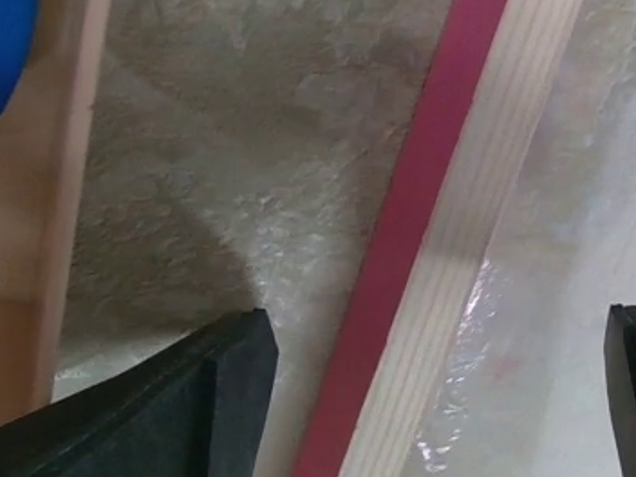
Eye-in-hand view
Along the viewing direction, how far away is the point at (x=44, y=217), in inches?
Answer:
I'd say 5.5 in.
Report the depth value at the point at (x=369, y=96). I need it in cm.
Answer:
It's roughly 14.8 cm from the lens.
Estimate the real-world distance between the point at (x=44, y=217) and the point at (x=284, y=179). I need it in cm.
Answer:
My estimate is 4.0 cm.
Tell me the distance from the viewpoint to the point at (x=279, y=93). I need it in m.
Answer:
About 0.143 m.
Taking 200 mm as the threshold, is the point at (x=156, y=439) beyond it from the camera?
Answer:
nope
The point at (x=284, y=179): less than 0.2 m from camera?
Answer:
yep
